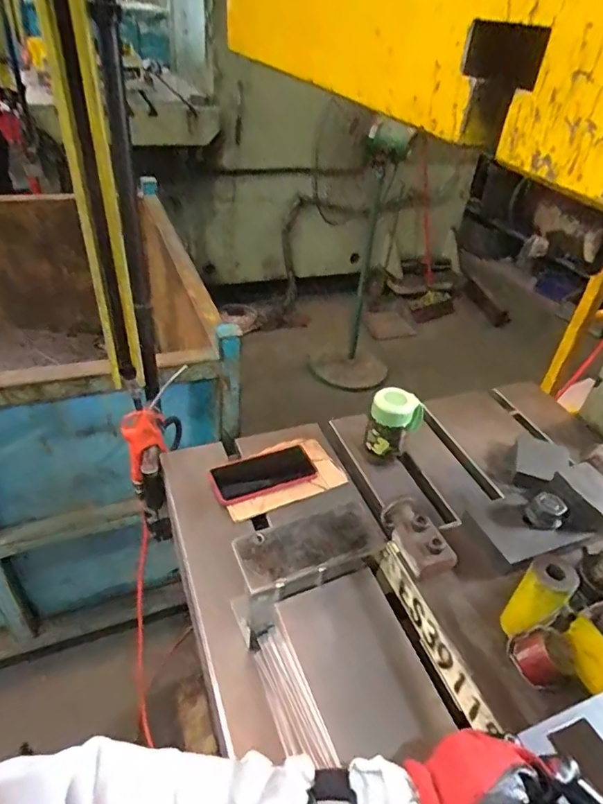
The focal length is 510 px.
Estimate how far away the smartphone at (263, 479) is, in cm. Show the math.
Edges: (215, 490), (310, 459)
True size across the line of sight: about 15.9 cm
Size in pixels = sqrt((310 - 215)^2 + (490 - 459)^2) = 100 px
Depth = focal length * true size / size in pixels = 510 * 15.9 / 100 = 81.1 cm
